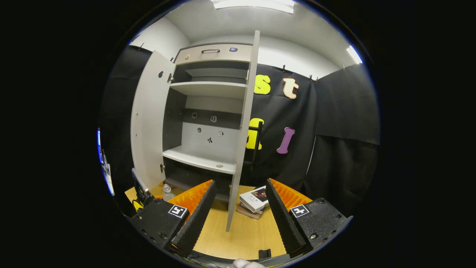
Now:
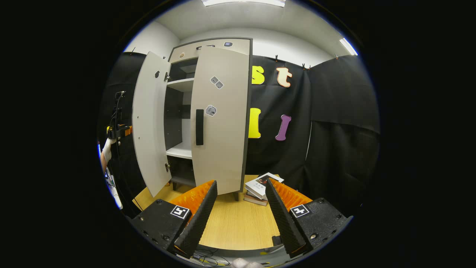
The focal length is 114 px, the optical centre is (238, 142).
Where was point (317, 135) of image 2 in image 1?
[320, 149]
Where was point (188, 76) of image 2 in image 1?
[193, 79]
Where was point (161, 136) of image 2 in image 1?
[159, 136]
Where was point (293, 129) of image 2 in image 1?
[296, 142]
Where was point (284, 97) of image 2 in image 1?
[289, 109]
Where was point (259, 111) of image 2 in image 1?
[261, 121]
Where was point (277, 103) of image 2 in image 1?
[281, 115]
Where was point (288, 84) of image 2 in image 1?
[294, 95]
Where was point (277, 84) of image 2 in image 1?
[283, 95]
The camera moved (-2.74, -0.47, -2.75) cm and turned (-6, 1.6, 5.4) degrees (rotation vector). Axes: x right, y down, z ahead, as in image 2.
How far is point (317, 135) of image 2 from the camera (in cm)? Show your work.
In image 1: (320, 149)
Lens distortion: too large to triangulate
Depth by eye ≈ 95.4 cm
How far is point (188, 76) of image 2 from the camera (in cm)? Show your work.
In image 1: (193, 79)
Lens distortion: too large to triangulate
Depth by eye ≈ 62.4 cm
